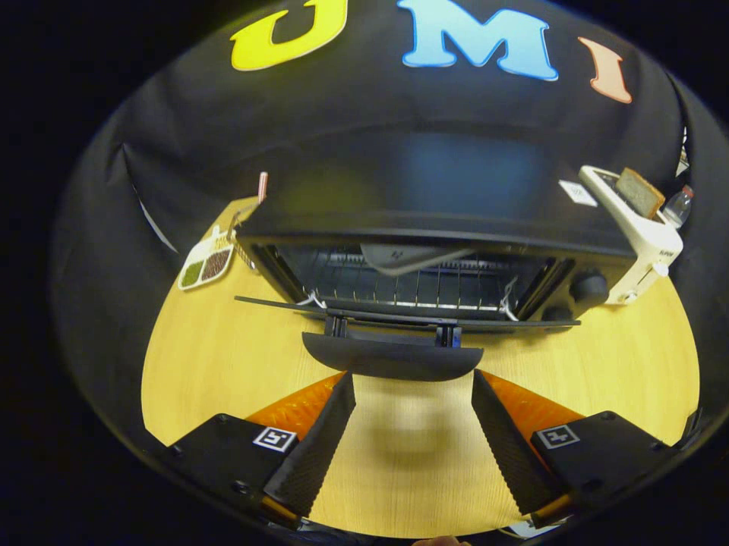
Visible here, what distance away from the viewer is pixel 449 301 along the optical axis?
0.812 ft

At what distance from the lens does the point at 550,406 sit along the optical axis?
70mm

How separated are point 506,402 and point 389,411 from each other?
0.178 meters

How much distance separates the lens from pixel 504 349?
246mm

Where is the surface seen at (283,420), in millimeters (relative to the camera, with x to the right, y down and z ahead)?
(-41, 74, 86)

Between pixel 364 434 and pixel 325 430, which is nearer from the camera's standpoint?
pixel 325 430

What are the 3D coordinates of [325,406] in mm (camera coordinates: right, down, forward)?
(-23, 75, 103)

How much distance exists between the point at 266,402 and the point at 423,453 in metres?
0.198

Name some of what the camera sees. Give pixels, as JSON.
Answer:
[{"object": "small dish", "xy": [205, 265]}, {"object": "oven", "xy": [440, 227]}, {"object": "rack", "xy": [418, 285]}, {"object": "pale wooden table", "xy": [228, 357]}, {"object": "white toaster", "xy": [642, 234]}, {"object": "door", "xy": [410, 315]}]

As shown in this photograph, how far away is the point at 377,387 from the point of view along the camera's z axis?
252mm

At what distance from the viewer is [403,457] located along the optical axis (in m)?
0.180

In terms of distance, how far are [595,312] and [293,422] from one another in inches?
15.66

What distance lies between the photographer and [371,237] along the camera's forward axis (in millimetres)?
147

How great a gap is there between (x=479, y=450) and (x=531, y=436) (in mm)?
188

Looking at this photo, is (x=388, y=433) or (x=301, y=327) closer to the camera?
(x=388, y=433)

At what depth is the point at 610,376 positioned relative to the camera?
160 mm

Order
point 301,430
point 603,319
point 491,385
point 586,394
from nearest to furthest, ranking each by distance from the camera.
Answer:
point 301,430
point 491,385
point 586,394
point 603,319

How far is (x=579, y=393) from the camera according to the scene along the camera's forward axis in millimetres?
168
